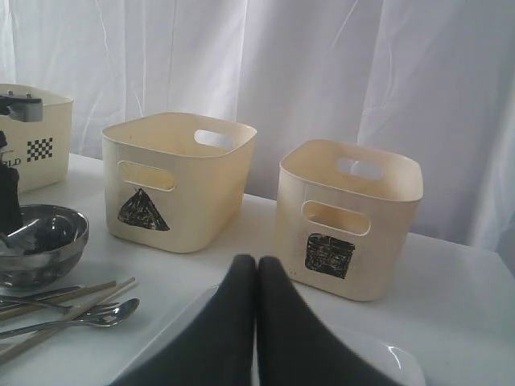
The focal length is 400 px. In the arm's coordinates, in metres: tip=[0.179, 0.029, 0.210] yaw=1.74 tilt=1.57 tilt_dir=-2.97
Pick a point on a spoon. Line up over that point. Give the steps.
Spoon: pixel (117, 315)
Spot straight below the gripper: below the picture
Offset right in the picture ≈ -0.123 m
Offset up in the picture ≈ 0.238 m
Picture right, in the arm's axes = (cos(yaw), sin(yaw)) = (cos(1.74), sin(1.74)) = (-0.168, 0.986)
Picture up, in the arm's axes = (-sin(yaw), cos(yaw)) = (-0.986, -0.168)
Move = offset right * picture right + offset up * picture up = -0.123 * (-0.168, 0.986) + 0.238 * (-0.986, -0.168) = (-0.214, -0.161) m
New position = tip + move = (0.179, 0.029) + (-0.214, -0.161) = (-0.035, -0.132) m
Length of the move = sqrt((-0.214)^2 + (-0.161)^2) = 0.268 m
Lined up before the move (within 0.02 m)? 0.268 >= 0.02, so no
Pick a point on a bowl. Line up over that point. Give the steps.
Bowl: pixel (30, 269)
Spot straight below the gripper: below the picture
Offset right in the picture ≈ -0.218 m
Offset up in the picture ≈ 0.258 m
Picture right, in the arm's axes = (cos(yaw), sin(yaw)) = (cos(1.74), sin(1.74)) = (-0.168, 0.986)
Picture up, in the arm's axes = (-sin(yaw), cos(yaw)) = (-0.986, -0.168)
Move = offset right * picture right + offset up * picture up = -0.218 * (-0.168, 0.986) + 0.258 * (-0.986, -0.168) = (-0.218, -0.258) m
New position = tip + move = (0.179, 0.029) + (-0.218, -0.258) = (-0.039, -0.229) m
Length of the move = sqrt((-0.218)^2 + (-0.258)^2) = 0.338 m
Lined up before the move (within 0.02 m)? 0.338 >= 0.02, so no
